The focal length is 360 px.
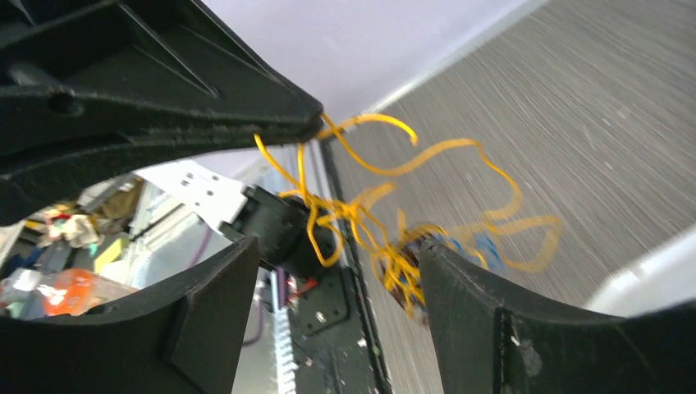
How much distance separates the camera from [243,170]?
74.7 centimetres

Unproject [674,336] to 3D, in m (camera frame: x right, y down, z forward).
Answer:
(0.037, 0.015, 0.039)

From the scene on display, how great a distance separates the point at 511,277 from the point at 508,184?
109 millimetres

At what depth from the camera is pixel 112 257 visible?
8.628ft

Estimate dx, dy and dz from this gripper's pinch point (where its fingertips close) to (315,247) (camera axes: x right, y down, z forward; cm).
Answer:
(-3.3, 4.1, 30.5)

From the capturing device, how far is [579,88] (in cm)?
41.0

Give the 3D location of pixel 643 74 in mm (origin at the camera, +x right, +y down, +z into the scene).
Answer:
(321, -136, 376)

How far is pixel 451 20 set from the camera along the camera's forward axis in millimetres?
608

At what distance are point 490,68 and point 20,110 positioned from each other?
53.2 cm

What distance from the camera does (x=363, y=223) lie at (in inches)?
18.99

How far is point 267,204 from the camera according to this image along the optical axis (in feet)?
1.281

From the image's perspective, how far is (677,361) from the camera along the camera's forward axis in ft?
0.128

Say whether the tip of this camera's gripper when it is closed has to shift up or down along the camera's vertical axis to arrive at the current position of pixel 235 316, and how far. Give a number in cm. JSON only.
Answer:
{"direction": "down", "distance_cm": 2.1}

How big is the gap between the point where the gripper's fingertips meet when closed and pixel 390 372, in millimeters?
271

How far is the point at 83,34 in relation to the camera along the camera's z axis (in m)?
0.118

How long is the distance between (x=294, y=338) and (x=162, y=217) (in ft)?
1.888

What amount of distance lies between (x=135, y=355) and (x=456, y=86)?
544mm

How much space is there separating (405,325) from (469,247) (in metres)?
0.109

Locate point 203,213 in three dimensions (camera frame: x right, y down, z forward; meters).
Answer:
(-0.150, 0.013, 0.378)

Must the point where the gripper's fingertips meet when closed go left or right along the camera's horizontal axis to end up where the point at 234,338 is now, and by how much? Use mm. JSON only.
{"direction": "left", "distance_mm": 33}

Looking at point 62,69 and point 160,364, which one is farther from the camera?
point 62,69

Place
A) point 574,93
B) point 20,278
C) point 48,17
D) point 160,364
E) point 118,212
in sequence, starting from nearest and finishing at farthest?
point 160,364
point 48,17
point 574,93
point 20,278
point 118,212

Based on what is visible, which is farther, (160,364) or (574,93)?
(574,93)

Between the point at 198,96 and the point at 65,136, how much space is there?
4.4cm

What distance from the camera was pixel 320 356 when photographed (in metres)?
0.414

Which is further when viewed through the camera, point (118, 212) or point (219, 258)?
point (118, 212)

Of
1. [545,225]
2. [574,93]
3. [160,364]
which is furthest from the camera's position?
[574,93]
